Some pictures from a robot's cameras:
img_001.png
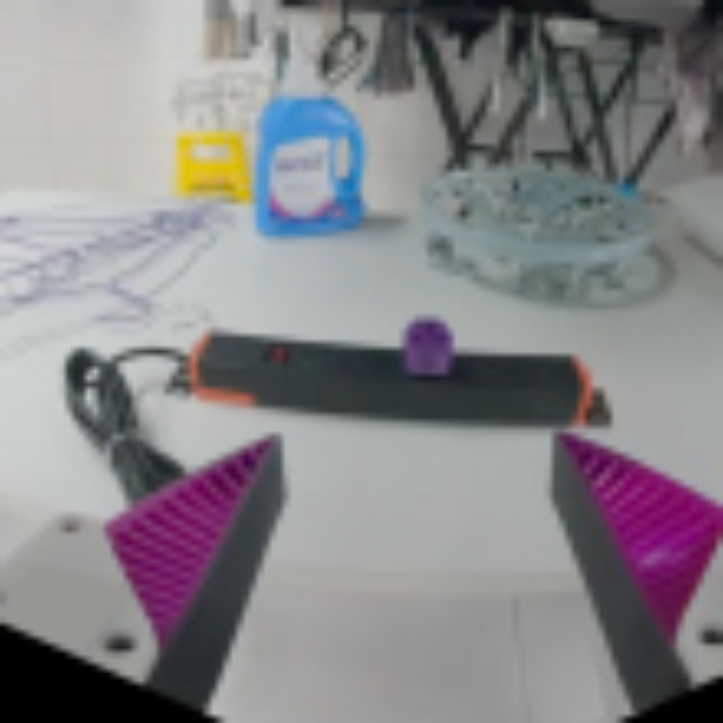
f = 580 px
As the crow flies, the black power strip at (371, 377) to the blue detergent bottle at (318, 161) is 386 millimetres.
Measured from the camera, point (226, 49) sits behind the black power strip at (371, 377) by 631 millimetres.
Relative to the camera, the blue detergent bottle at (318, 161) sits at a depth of 718 millimetres.
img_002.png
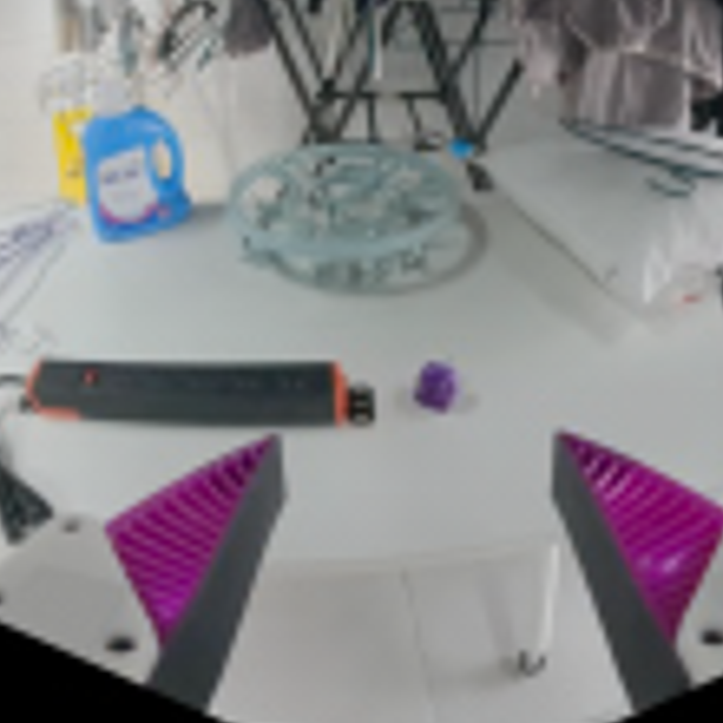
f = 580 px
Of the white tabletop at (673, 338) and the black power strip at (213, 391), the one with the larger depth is the white tabletop.
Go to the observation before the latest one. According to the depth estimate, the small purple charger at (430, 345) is 427 millimetres from the camera.
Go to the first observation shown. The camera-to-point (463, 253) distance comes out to 688 millimetres.
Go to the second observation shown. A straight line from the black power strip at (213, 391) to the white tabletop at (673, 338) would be 533 millimetres long.
